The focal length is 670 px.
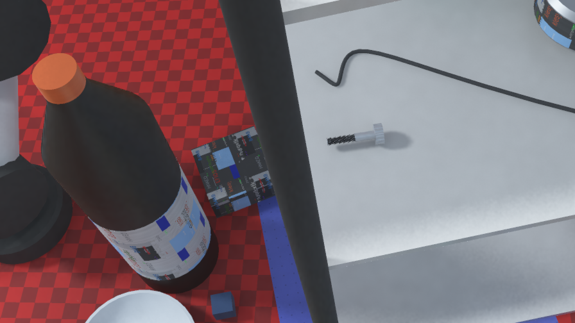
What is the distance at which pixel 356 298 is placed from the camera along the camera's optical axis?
65.2 cm

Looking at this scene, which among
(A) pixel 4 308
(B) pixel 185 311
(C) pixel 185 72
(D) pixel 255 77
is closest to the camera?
(D) pixel 255 77

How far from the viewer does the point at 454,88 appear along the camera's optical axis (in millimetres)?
481

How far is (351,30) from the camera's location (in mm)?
519

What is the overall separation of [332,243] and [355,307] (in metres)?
0.235

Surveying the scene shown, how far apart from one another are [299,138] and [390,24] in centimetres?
26.6

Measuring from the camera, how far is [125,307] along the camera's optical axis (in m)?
0.666

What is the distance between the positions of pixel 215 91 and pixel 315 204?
488 millimetres

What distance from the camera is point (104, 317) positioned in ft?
2.168

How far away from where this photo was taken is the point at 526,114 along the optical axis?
0.464 m

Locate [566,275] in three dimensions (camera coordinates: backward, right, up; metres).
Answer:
(-0.639, 0.265, -0.109)

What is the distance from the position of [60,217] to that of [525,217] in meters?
0.487

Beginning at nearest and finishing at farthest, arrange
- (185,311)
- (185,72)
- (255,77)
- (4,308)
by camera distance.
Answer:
(255,77) → (185,311) → (4,308) → (185,72)

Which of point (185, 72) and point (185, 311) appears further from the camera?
point (185, 72)

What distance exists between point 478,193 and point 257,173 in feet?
1.019

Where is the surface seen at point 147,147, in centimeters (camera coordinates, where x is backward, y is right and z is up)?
(-49.4, -10.2, 1.1)

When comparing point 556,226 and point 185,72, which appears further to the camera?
point 185,72

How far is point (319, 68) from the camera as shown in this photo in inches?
19.86

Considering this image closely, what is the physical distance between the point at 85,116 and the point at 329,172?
0.557ft

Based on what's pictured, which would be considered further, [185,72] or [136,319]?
[185,72]

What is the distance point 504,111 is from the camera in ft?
1.531

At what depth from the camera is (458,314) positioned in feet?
2.075

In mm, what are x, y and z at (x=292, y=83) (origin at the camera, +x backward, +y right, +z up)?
(-252, 2, 29)
